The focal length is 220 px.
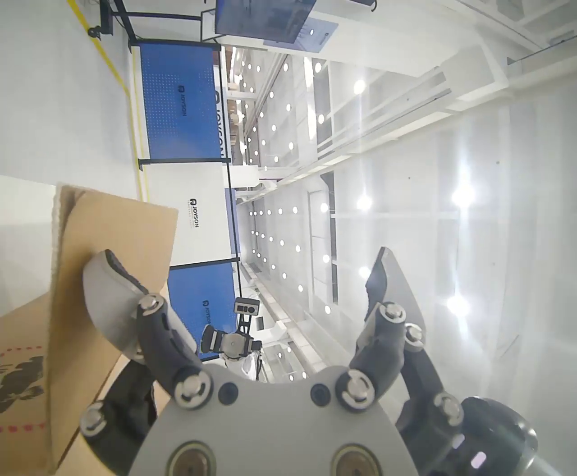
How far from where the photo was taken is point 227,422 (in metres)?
0.051

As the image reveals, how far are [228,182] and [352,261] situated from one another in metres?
3.722

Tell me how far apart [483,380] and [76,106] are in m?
5.851

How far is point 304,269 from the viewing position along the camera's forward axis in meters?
6.823

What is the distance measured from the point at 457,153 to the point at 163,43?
458.1cm

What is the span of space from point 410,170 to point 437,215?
1007 mm

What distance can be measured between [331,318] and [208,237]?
4.621 meters

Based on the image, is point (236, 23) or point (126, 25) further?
point (126, 25)

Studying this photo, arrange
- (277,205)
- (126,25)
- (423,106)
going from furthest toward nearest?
(277,205)
(423,106)
(126,25)

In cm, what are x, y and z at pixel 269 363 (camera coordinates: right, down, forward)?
(-17.5, 347.6, 613.3)

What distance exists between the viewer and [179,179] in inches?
111.11

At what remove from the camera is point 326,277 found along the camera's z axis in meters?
6.051

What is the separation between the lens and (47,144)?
1106 mm

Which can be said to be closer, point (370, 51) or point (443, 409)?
point (443, 409)

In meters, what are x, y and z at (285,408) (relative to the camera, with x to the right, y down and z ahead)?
(0.002, 0.042, 0.053)

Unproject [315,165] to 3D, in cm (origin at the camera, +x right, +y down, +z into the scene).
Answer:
(101.2, -194.6, 545.9)

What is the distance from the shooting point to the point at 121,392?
7.0 cm

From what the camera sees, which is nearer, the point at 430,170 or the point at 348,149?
the point at 430,170

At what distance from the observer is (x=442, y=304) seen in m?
3.663

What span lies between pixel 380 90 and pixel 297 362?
706.3 centimetres

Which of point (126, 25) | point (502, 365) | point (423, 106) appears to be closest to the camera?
point (126, 25)

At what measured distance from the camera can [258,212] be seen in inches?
302.20

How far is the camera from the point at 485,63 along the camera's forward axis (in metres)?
2.333
